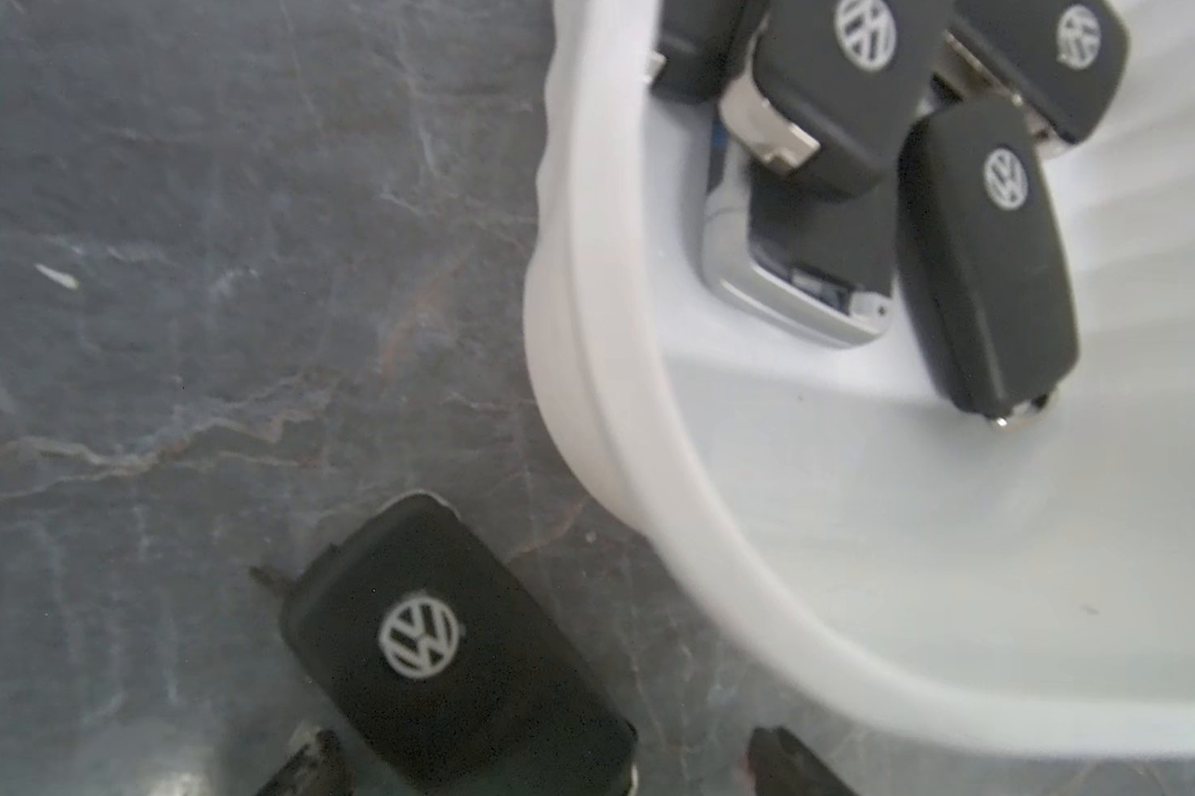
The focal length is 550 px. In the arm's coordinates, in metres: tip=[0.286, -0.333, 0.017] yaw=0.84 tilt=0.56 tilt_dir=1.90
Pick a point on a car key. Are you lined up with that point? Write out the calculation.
Car key: at (448, 676)
Spot straight below the gripper: (547, 753)
Gap right in the picture ≈ -0.017 m
Gap up in the picture ≈ 0.016 m
Picture right, in the arm's axes = (cos(yaw), sin(yaw)) = (cos(0.84), sin(0.84)) = (0.667, 0.745)
Picture up, in the arm's axes = (-sin(yaw), cos(yaw)) = (-0.745, 0.667)
Move = gap right * picture right + gap up * picture up = -0.017 * (0.667, 0.745) + 0.016 * (-0.745, 0.667) = (-0.023, -0.002) m
New position = tip + move = (0.286, -0.333) + (-0.023, -0.002) = (0.263, -0.335) m
Length of the move = sqrt((-0.023)^2 + (-0.002)^2) = 0.023 m
Lined up (within 0.02 m)? 0.023 >= 0.02, so no
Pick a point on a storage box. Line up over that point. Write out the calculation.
Storage box: at (583, 331)
Spot straight below the gripper: (547, 753)
Gap right in the picture ≈ -0.012 m (measured parallel to the ground, though from here the point appears right of the landing spot)
Gap up in the picture ≈ 0.058 m
Picture right, in the arm's axes = (cos(yaw), sin(yaw)) = (cos(0.84), sin(0.84)) = (0.667, 0.745)
Picture up, in the arm's axes = (-sin(yaw), cos(yaw)) = (-0.745, 0.667)
Move = gap right * picture right + gap up * picture up = -0.012 * (0.667, 0.745) + 0.058 * (-0.745, 0.667) = (-0.051, 0.030) m
New position = tip + move = (0.286, -0.333) + (-0.051, 0.030) = (0.235, -0.303) m
Length of the move = sqrt((-0.051)^2 + 0.030^2) = 0.059 m
Lined up before moving (within 0.02 m)? 0.059 >= 0.02, so no
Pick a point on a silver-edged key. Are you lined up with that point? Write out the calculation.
Silver-edged key: at (785, 287)
Spot straight below the gripper: (547, 753)
Gap right in the picture ≈ 0.047 m
Gap up in the picture ≈ 0.078 m
Picture right, in the arm's axes = (cos(yaw), sin(yaw)) = (cos(0.84), sin(0.84)) = (0.667, 0.745)
Picture up, in the arm's axes = (-sin(yaw), cos(yaw)) = (-0.745, 0.667)
Move = gap right * picture right + gap up * picture up = 0.047 * (0.667, 0.745) + 0.078 * (-0.745, 0.667) = (-0.027, 0.087) m
New position = tip + move = (0.286, -0.333) + (-0.027, 0.087) = (0.259, -0.246) m
Length of the move = sqrt((-0.027)^2 + 0.087^2) = 0.091 m
Lined up (within 0.02 m)? 0.091 >= 0.02, so no
